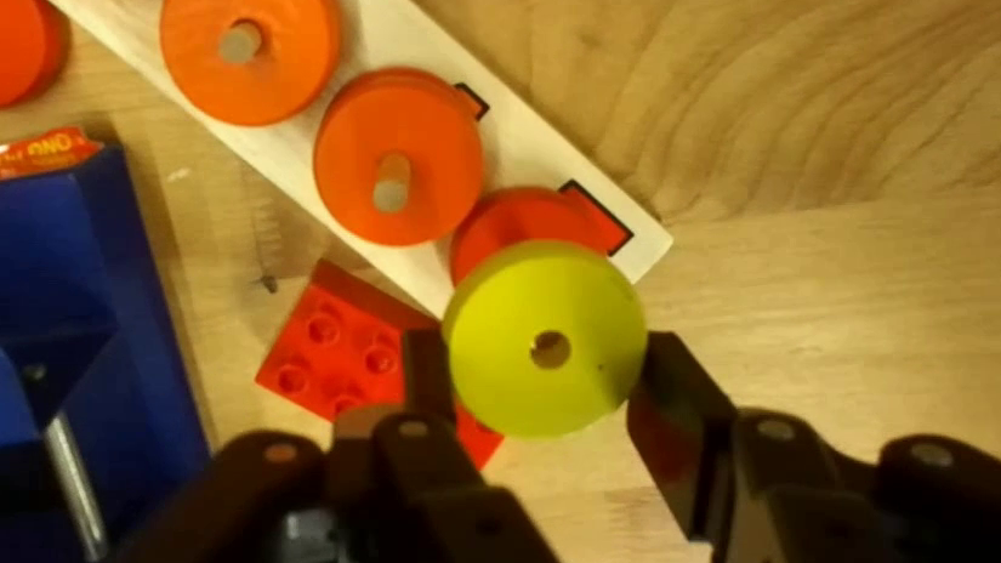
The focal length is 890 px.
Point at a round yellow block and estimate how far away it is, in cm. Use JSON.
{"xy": [525, 388], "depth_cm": 16.0}
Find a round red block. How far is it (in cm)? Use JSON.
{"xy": [519, 217], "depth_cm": 20.5}
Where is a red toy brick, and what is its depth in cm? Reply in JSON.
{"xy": [331, 345], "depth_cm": 22.3}
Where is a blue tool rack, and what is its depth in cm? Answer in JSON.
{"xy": [112, 231], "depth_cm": 21.2}
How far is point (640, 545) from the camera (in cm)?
26.4
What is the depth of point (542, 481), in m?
0.256
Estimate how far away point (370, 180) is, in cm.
19.5
